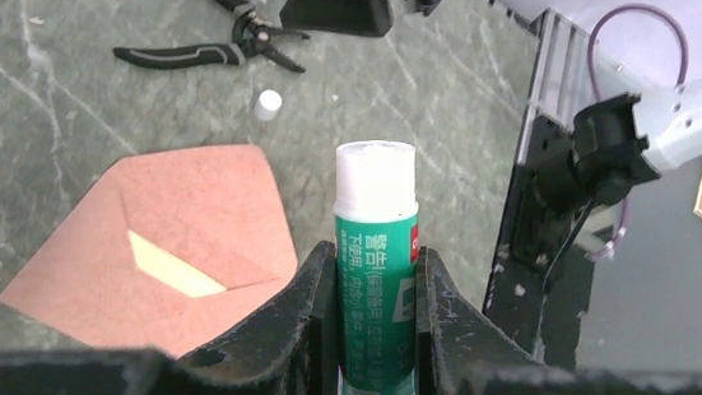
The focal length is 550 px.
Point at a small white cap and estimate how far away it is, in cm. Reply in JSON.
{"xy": [373, 163], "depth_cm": 11.6}
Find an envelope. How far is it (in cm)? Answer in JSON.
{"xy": [167, 255], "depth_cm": 41.2}
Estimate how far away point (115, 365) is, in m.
0.039
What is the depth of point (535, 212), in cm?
59.7
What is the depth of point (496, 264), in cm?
56.2
